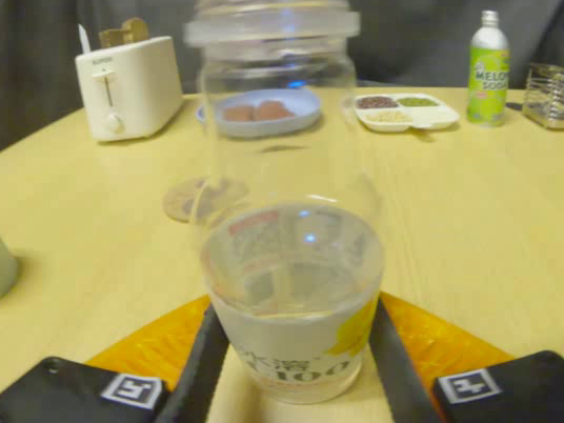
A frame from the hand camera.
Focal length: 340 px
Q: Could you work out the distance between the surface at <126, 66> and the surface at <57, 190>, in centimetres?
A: ~23.7 centimetres
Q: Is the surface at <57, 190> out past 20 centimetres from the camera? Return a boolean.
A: True
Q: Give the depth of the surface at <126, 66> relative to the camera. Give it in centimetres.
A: ~44.5 centimetres
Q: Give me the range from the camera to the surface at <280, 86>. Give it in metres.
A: ~0.074 metres
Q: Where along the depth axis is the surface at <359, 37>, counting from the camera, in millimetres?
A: ~724 millimetres
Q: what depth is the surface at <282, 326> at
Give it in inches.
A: ~4.0 inches
